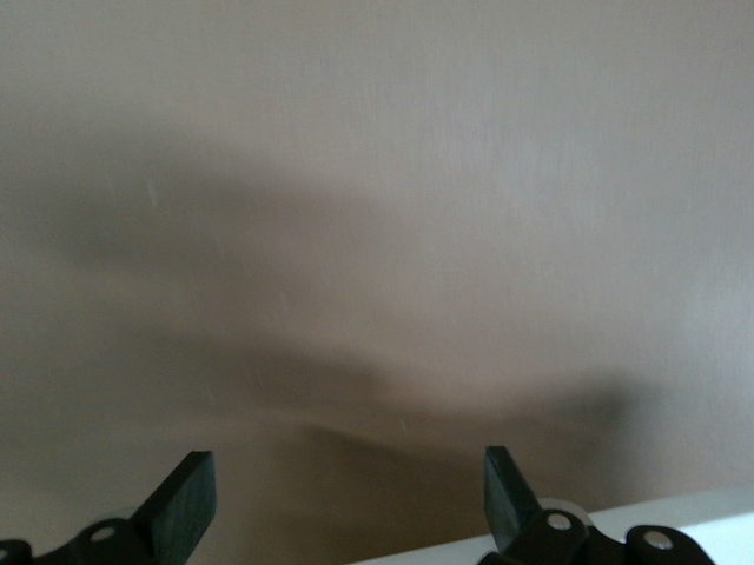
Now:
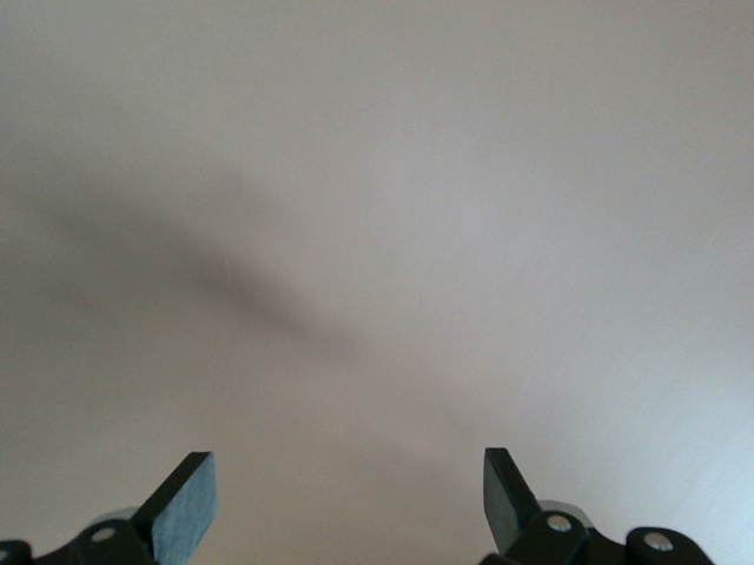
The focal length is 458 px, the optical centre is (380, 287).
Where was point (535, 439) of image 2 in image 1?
[730, 385]
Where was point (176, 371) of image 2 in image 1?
[122, 378]
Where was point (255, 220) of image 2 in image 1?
[175, 93]
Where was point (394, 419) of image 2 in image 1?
[489, 393]
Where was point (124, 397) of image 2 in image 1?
[57, 432]
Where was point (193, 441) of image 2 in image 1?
hidden
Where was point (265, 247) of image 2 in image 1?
[206, 140]
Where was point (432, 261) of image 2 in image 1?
[505, 105]
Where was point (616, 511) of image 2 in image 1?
out of view
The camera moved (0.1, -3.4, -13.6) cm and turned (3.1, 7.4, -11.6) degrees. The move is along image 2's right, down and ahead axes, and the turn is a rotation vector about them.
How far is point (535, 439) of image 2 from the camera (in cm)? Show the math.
Same point in image 1: (730, 385)
Lens distortion: small
With the camera's turn undone = (730, 385) rotated by (-3.1, -7.4, 11.6) degrees = (623, 461)
Parallax in x = 623 − 535 = 88 px
Pixels from centre = 623 − 380 = 243 px
Depth = (focal length × move right − pixels from centre × move ahead) / parallax = (458 × 0.1 − 243 × (-13.6)) / 88 = (45.8 − (-3304.8)) / 88 = 3350.6 / 88 = 38.1 cm
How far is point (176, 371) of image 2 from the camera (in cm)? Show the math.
Same point in image 1: (122, 378)
Lens distortion: small
With the camera's turn undone = (122, 378) rotated by (-3.1, -7.4, 11.6) degrees = (17, 348)
Parallax in x = 17 − 176 = -159 px
Pixels from centre = 17 − 380 = -363 px
Depth = (focal length × move right − pixels from centre × move ahead) / parallax = (458 × 0.1 − (-363) × (-13.6)) / (-159) = (45.8 − 4936.8) / (-159) = -4891 / (-159) = 30.8 cm
